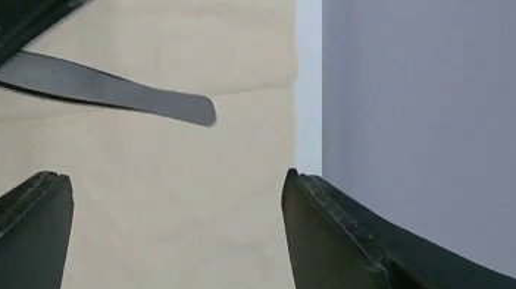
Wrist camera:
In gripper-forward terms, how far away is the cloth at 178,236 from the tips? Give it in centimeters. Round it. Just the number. 17
